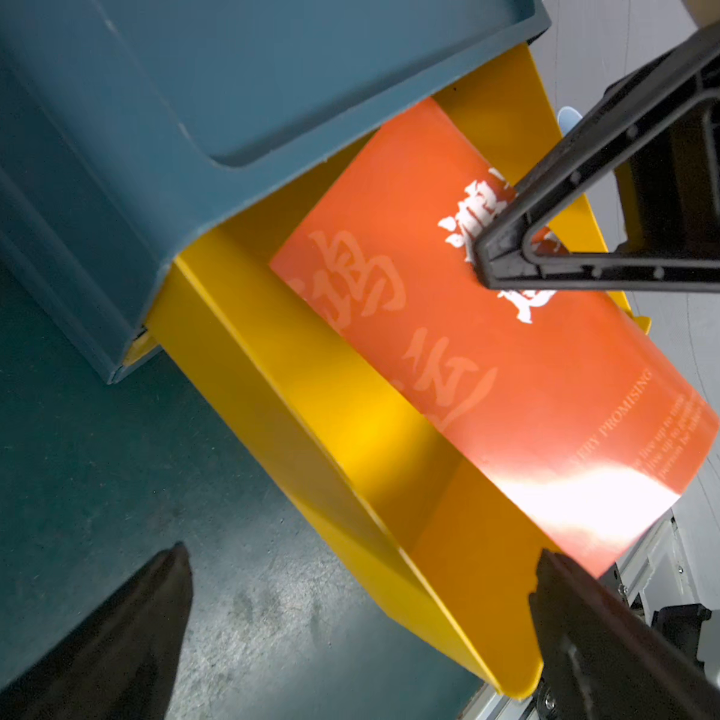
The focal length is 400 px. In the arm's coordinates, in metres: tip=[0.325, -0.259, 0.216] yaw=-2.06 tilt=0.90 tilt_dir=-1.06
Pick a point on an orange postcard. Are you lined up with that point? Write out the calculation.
Orange postcard: pixel (536, 376)
Spot straight below the gripper: (183, 508)
Error right in the image: about 0.044 m
Error up in the image: about 0.049 m
Image right, in the arm's axes = (cos(yaw), sin(yaw)) = (cos(-2.06), sin(-2.06)) = (-0.470, -0.883)
Image up, in the arm's axes = (-sin(yaw), cos(yaw)) = (0.883, -0.470)
Move = error right * image right + error up * image up = 0.044 * (-0.470, -0.883) + 0.049 * (0.883, -0.470) = (0.023, -0.062) m
New position = tip + move = (0.325, -0.259) + (0.023, -0.062) = (0.348, -0.321) m
Length of the move = sqrt(0.023^2 + (-0.062)^2) = 0.066 m
Lined up (within 0.02 m)? 0.066 >= 0.02, so no
